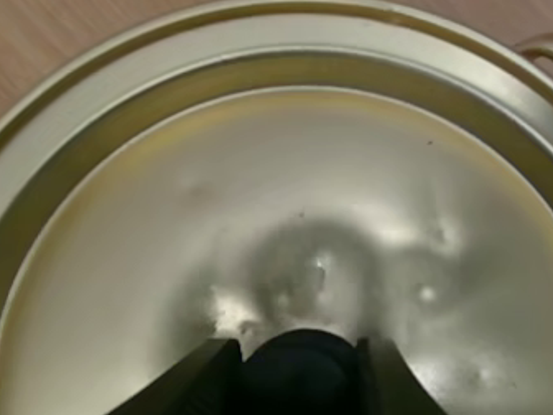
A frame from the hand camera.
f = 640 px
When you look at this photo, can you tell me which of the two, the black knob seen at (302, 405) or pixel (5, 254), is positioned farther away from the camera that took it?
pixel (5, 254)
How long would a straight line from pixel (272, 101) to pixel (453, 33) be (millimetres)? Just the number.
43
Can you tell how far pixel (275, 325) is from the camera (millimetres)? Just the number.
144
